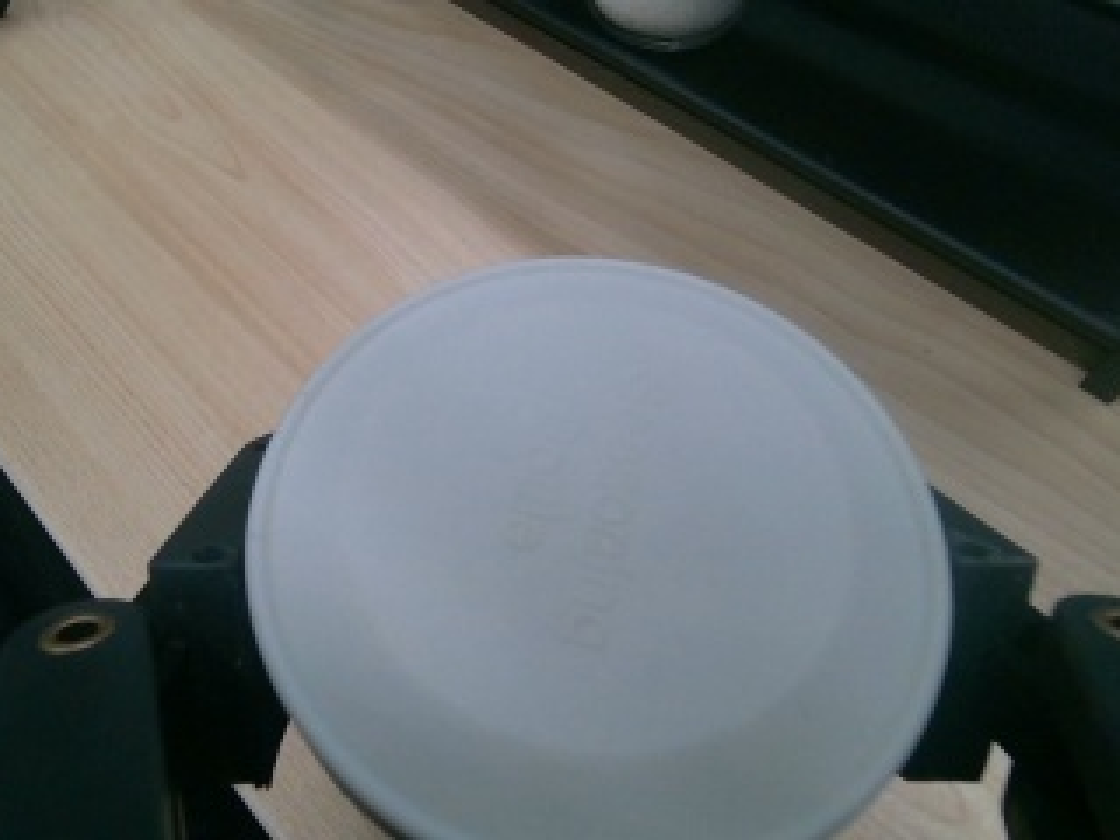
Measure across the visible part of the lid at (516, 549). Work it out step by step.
Actual size: about 6.5 cm
Opposite edges: (246, 549), (946, 549)
Size in the image = 946 - 246 = 700 px
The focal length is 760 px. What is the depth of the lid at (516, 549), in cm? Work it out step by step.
Depth = focal length * actual size / size in the image = 760 * 6.5 / 700 = 7.1 cm
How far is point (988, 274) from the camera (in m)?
0.239
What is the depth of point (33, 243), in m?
0.262
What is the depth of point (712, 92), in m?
0.287
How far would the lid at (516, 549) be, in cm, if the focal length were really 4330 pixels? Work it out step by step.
Depth = focal length * actual size / size in the image = 4330 * 6.5 / 700 = 40.2 cm
